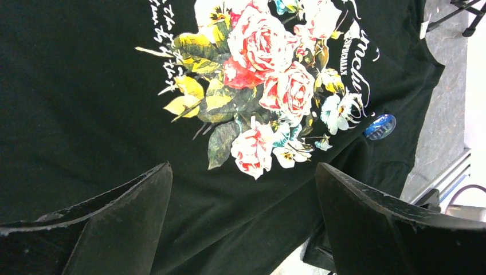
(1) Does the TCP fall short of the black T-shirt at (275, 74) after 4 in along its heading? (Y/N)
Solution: Y.
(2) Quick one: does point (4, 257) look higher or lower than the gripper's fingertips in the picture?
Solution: Lower.
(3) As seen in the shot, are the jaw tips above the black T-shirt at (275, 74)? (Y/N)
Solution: N.
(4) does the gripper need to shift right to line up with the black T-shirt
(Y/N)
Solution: Y.
